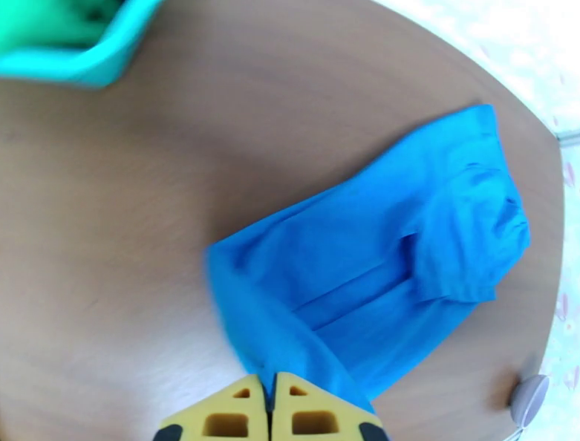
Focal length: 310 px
### How far is the spot at <154, 347> from where the picture was taken in mm?
229 millimetres.

### Tell me the distance from the viewpoint to the spot at <339, 101>. Give it in mm.
291 millimetres.

### depth from camera for the spot at <128, 258>
Give it in mm.
226 millimetres.

### How much distance separates the camera from the spot at <151, 417> in mm?
222 millimetres.

### How much deeper does the spot at <145, 292> sit in the image than the spot at <220, 396> in mm?
158 millimetres.

